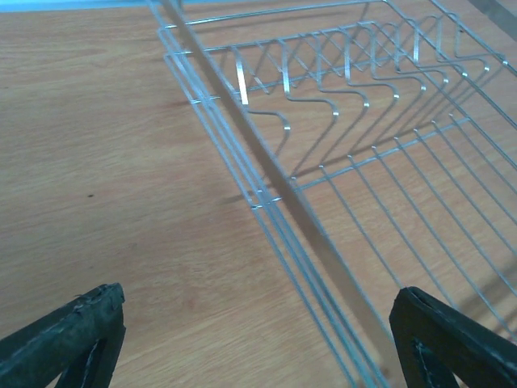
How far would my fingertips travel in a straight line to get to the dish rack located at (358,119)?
The fingertips are 25.9 centimetres from the dish rack located at (358,119).
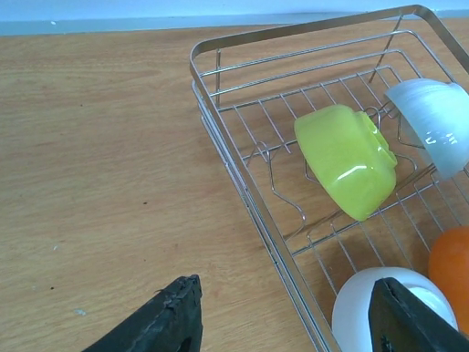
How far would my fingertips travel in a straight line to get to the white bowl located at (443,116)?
The fingertips are 31.4 centimetres from the white bowl located at (443,116).
